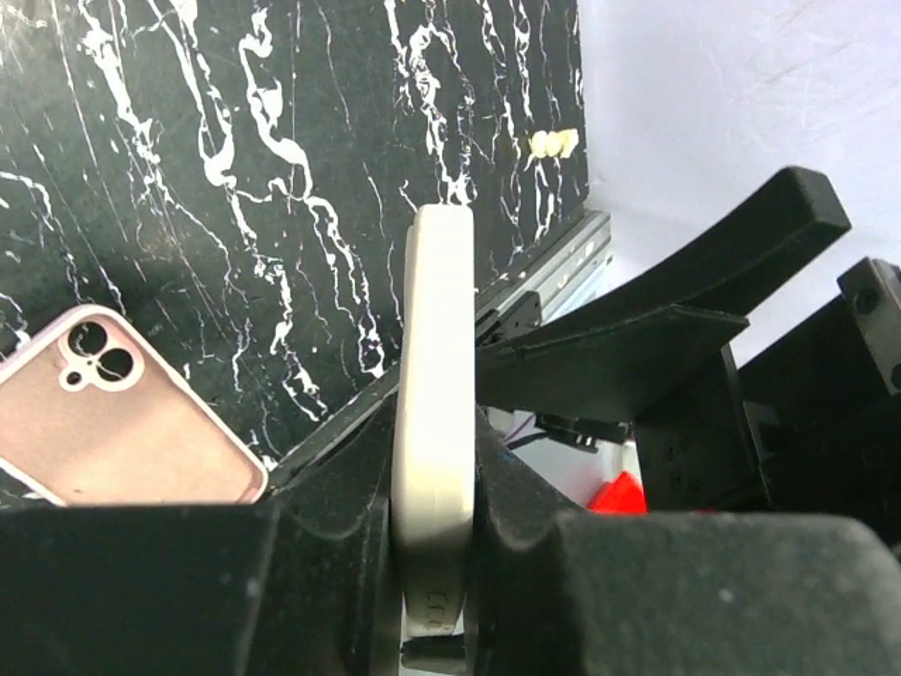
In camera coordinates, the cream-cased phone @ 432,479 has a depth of eight centimetres.
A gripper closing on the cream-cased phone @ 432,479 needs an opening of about one centimetre.
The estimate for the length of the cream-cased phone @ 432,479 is eight centimetres.
